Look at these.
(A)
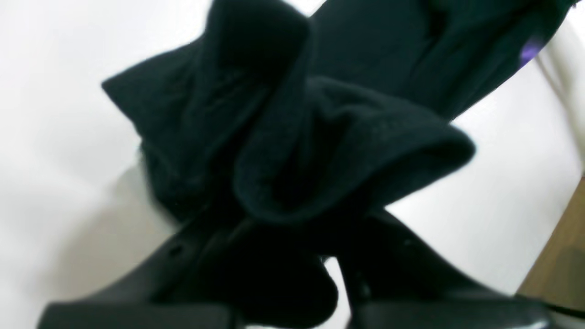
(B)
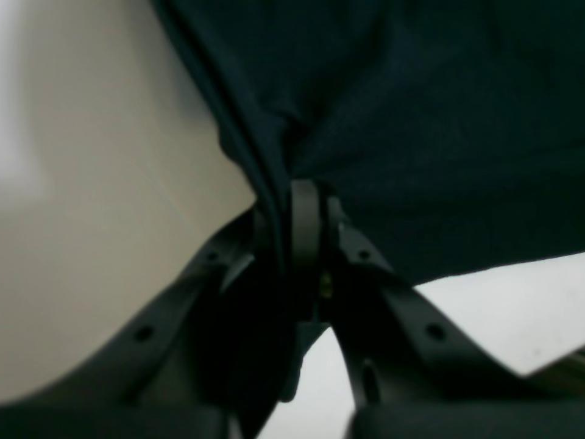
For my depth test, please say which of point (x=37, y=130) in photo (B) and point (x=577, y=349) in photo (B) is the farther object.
point (x=577, y=349) in photo (B)
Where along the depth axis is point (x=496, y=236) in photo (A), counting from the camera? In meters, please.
0.236 m
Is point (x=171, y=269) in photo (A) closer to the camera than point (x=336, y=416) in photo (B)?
yes
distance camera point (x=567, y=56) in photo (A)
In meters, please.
0.258 m
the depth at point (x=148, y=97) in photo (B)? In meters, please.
0.158 m
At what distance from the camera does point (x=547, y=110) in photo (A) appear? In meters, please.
0.250 m
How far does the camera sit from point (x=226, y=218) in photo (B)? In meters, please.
0.171 m
